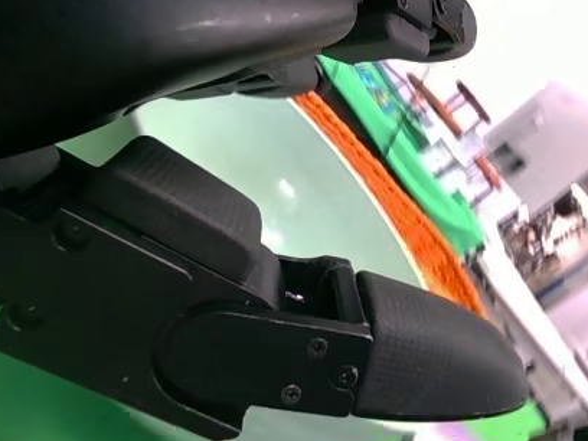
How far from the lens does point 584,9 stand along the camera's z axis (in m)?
1.81

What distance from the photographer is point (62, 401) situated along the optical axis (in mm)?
214

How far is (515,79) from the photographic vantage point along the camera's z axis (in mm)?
1931

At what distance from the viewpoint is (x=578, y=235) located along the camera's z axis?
17.438 feet

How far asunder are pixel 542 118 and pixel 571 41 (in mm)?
571

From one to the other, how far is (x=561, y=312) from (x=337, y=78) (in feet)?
18.29

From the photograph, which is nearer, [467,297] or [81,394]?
[81,394]

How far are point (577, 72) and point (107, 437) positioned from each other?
215.6 centimetres

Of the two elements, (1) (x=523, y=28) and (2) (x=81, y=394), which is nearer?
(2) (x=81, y=394)

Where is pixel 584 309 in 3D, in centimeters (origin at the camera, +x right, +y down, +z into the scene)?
(304.2, 94.3, 561.7)

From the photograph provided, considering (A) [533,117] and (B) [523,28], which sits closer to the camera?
(A) [533,117]

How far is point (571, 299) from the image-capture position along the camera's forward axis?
18.390ft

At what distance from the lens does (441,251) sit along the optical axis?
0.55m

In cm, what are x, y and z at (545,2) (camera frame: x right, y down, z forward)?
(85.4, -74.4, 177.8)

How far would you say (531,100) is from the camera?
1.59 m

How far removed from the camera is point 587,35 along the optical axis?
186.7cm

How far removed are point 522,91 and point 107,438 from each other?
204.0 cm

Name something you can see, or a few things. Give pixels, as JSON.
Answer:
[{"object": "bowl", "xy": [261, 183]}]
